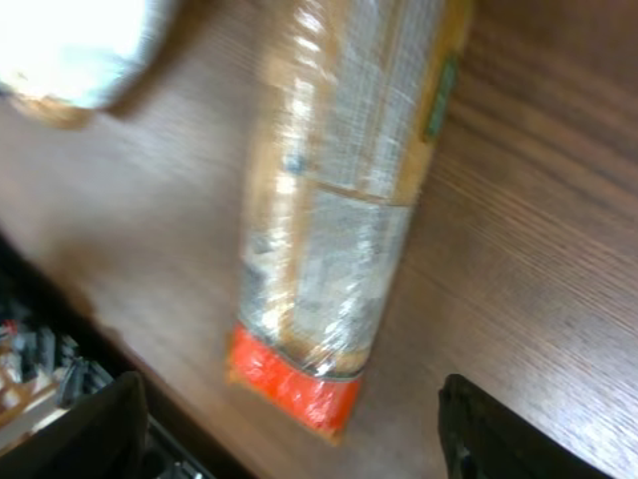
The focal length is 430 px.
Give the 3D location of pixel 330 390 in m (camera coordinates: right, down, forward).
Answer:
(0.005, 0.075, 0.214)

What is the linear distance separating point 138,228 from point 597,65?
276 millimetres

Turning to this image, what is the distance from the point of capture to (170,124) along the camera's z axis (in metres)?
0.254

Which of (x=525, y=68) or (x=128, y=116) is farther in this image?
(x=128, y=116)

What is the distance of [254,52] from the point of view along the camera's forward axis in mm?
210

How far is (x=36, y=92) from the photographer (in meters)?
0.249

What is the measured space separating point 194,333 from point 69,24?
21.0 centimetres

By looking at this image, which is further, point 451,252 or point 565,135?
point 451,252

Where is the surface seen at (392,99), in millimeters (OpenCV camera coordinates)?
(25, -49, 151)

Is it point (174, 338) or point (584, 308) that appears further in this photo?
point (174, 338)

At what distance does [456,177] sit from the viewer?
0.609 ft

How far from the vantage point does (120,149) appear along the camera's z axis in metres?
0.284

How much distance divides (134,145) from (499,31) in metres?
0.220

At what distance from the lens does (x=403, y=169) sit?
165 millimetres

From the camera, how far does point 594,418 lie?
194 mm

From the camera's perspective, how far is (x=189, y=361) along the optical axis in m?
0.331

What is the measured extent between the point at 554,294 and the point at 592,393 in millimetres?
47

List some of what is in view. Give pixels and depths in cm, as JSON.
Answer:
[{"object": "packet", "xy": [334, 226], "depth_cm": 17.7}]
